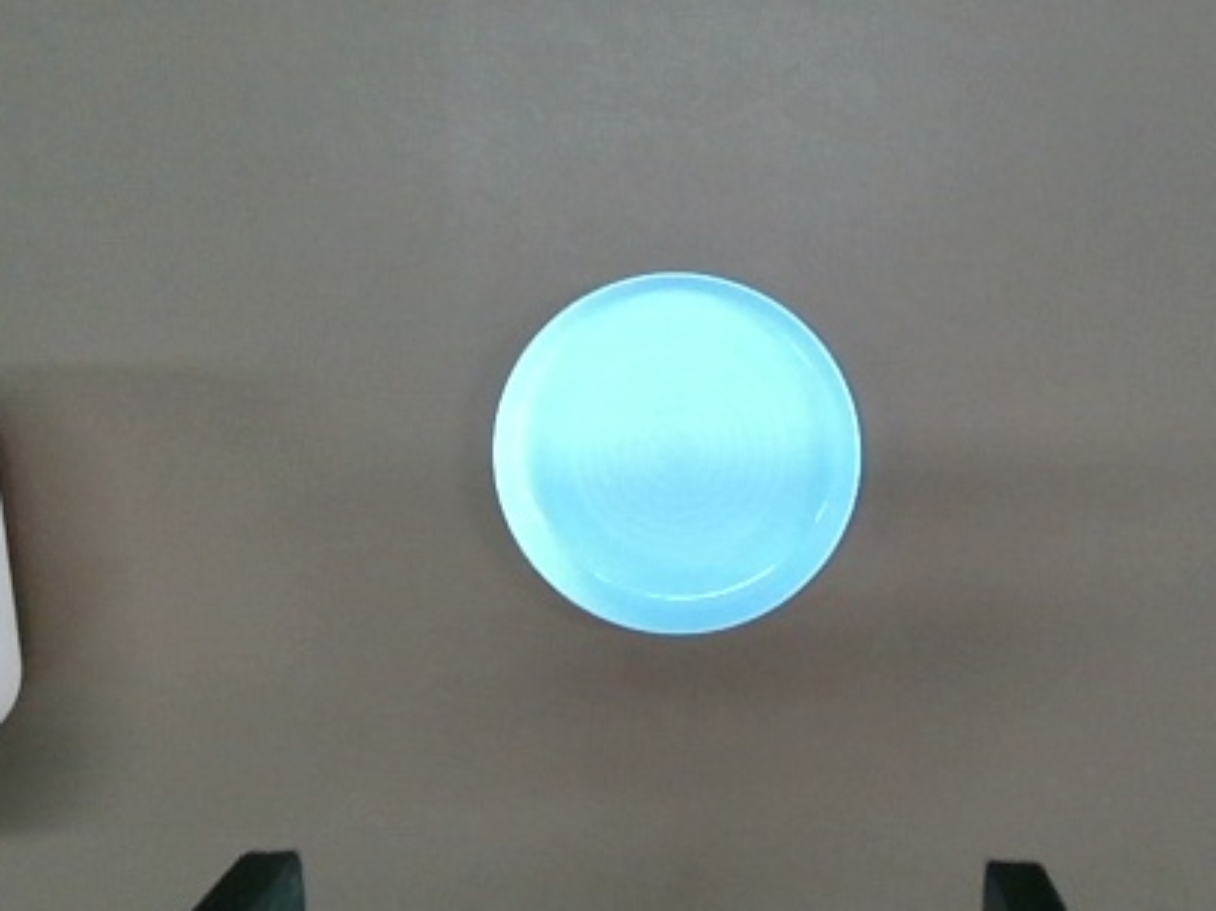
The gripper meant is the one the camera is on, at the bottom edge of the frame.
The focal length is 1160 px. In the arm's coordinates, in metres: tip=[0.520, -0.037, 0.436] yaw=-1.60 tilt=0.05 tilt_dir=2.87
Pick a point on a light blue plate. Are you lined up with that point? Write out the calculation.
Light blue plate: pixel (679, 446)
Going straight down, the gripper lands at: (710, 445)
Error right in the picture ≈ -0.016 m
Error up in the picture ≈ 0.001 m
Picture right, in the arm's axes = (cos(yaw), sin(yaw)) = (cos(-1.60), sin(-1.60)) = (-0.029, -1.000)
Picture up, in the arm's axes = (-sin(yaw), cos(yaw)) = (1.000, -0.029)
Move = error right × picture right + error up × picture up = -0.016 × (-0.029, -1.000) + 0.001 × (1.000, -0.029) = (0.001, 0.016) m
New position = tip + move = (0.520, -0.037) + (0.001, 0.016) = (0.521, -0.021) m
Length of the move = √(0.001² + 0.016²) = 0.016 m
Lined up (within 0.02 m)? 0.016 < 0.02, so yes
